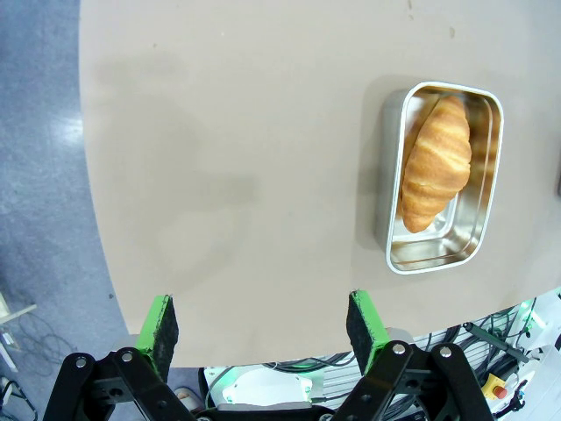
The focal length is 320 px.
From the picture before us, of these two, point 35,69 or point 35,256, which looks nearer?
point 35,69

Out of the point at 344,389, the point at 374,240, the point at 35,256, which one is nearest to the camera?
the point at 374,240

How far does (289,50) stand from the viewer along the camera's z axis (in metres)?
0.260

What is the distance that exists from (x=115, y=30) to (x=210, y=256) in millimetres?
244

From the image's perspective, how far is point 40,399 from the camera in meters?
1.496

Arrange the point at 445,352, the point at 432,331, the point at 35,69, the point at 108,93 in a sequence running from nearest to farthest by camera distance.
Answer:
1. the point at 445,352
2. the point at 108,93
3. the point at 432,331
4. the point at 35,69

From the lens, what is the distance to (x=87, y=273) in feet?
4.037

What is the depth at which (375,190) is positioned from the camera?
0.324 metres

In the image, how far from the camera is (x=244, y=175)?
298 mm

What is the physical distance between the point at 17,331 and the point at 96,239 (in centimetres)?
95.0

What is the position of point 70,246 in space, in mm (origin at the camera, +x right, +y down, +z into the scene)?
(-916, 139, 1177)

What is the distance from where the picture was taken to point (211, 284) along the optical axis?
1.105 feet

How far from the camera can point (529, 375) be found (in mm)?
816

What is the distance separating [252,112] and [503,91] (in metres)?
0.305

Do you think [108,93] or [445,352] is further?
[108,93]

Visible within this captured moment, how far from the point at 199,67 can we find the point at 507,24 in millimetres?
369

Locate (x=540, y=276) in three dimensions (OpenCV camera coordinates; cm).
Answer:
(48.7, 11.5, 44.4)

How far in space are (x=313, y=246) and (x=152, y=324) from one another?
241 millimetres

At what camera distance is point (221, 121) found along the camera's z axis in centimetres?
27.6

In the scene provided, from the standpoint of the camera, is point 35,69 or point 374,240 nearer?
point 374,240

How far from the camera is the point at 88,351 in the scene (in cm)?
138.9

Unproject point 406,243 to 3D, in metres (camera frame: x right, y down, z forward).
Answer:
(0.150, 0.034, 0.357)

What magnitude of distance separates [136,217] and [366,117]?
0.248 metres
